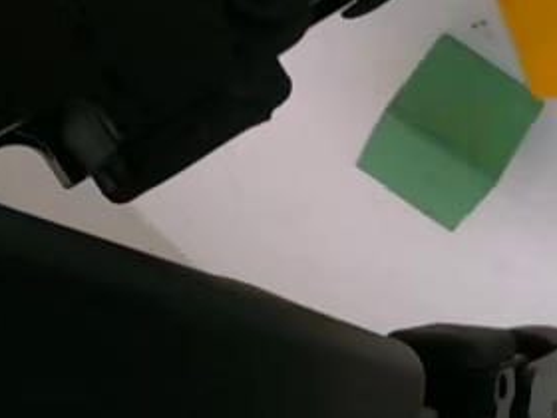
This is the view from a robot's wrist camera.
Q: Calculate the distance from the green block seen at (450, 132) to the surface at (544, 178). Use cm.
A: approximately 6.9 centimetres
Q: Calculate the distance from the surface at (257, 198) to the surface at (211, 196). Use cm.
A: approximately 5.8 centimetres
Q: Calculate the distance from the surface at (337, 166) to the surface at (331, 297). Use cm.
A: approximately 18.2 centimetres
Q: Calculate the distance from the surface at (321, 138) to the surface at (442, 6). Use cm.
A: approximately 14.3 centimetres
